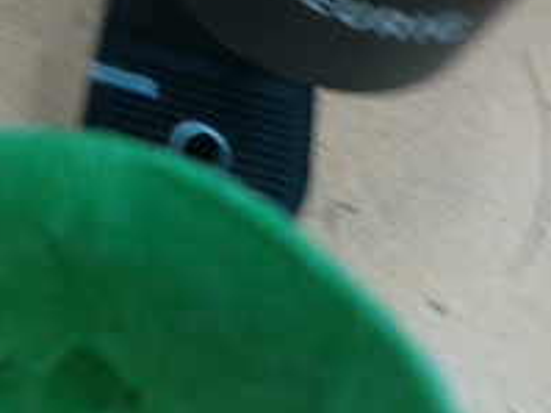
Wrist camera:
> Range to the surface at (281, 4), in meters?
It's roughly 0.223 meters from the lens.
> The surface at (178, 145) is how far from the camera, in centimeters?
It's about 41.6 centimeters away.
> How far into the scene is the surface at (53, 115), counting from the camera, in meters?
About 0.430 meters.
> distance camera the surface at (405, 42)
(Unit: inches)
I'd estimate 9.0 inches.
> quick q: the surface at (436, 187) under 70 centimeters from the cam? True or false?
True
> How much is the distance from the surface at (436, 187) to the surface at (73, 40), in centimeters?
Around 21.9 centimeters, point to point.
